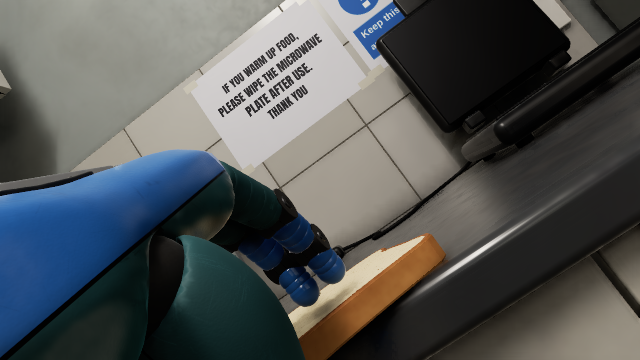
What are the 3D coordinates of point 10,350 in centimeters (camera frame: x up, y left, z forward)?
(-2.1, 3.8, 5.0)

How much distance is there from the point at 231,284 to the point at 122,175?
36mm

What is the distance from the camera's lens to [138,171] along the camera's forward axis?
0.097 metres

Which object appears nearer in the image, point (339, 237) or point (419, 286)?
point (419, 286)

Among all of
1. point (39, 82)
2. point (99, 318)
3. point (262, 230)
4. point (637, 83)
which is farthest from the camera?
point (39, 82)

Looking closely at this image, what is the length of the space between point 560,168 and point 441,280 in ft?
0.304

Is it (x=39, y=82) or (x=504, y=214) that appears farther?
(x=39, y=82)

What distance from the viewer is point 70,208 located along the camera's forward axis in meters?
0.070

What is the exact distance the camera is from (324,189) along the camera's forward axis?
78.7cm

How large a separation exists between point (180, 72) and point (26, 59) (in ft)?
1.230

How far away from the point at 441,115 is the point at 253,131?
36.1 cm

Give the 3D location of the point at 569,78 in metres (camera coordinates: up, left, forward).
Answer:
(0.106, -0.261, 0.431)

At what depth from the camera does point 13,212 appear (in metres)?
0.063

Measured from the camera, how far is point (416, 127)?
0.762 meters

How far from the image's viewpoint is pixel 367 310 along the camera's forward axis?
0.173m

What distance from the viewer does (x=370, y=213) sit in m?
0.770

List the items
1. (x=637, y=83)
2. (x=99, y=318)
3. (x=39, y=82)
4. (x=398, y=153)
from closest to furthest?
1. (x=99, y=318)
2. (x=637, y=83)
3. (x=398, y=153)
4. (x=39, y=82)

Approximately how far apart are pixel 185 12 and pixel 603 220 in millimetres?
877

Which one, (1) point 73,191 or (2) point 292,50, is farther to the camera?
(2) point 292,50

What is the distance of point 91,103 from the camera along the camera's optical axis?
2.910 feet

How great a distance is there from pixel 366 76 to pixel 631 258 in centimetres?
64.6

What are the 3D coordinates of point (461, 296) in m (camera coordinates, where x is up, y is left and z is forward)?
(-0.050, -0.060, 0.175)

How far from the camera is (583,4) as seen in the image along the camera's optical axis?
72.8cm
